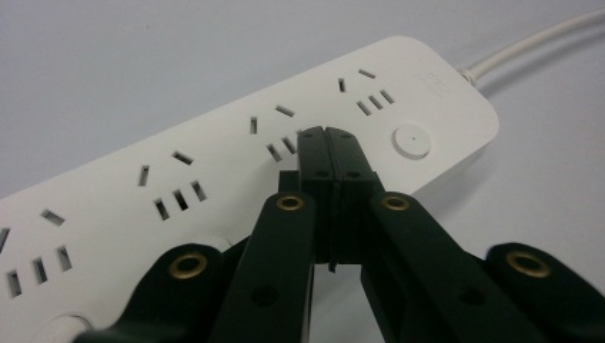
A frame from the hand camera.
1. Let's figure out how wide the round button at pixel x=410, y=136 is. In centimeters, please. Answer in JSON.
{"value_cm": 1.5}
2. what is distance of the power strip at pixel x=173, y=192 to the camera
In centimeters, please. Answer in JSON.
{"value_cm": 10.2}
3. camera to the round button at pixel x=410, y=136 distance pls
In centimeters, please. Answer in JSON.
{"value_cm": 12.1}
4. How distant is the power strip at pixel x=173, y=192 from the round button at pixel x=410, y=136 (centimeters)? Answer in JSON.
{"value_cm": 8.9}
